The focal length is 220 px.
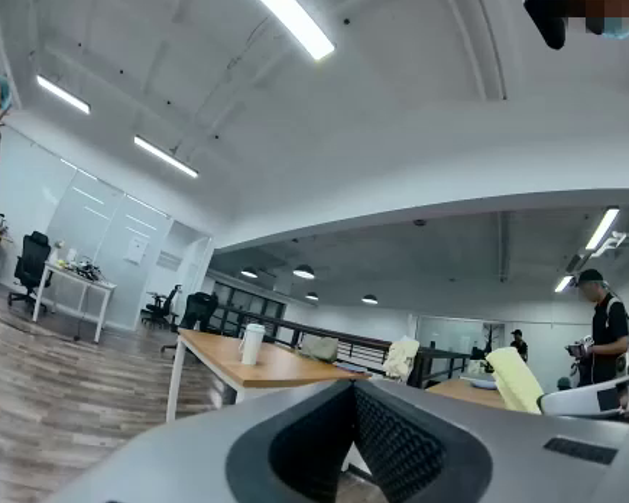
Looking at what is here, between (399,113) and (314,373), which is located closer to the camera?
(314,373)

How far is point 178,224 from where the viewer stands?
454.2cm

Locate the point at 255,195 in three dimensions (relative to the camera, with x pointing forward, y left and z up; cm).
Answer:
(444.6, 121.3, 113.0)

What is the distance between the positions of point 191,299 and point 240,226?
178.1cm

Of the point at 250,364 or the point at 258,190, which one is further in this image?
the point at 258,190

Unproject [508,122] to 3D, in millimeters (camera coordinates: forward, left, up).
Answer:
(1372, -1690, 1258)

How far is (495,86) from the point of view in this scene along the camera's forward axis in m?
1.428

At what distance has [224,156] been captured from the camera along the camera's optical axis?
165.74 inches

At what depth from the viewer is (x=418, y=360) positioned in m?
1.291

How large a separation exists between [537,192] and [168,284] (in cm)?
620.5

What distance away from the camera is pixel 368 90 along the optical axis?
2.352 meters

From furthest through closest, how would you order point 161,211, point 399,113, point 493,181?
point 161,211 > point 399,113 > point 493,181

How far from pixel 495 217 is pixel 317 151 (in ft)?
10.945

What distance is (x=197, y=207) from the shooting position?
4570 mm

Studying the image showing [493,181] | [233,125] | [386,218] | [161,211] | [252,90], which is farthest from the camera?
[161,211]

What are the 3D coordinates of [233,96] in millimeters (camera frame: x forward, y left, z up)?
(2948, 1283, 2328)

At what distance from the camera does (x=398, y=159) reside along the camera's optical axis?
213.6cm

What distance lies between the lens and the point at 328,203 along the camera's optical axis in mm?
2632

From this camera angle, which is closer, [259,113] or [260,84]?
[260,84]

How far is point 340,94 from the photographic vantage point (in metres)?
2.531

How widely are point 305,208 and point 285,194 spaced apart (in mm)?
785

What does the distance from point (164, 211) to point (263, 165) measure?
7.199 ft

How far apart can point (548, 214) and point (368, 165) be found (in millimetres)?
3268
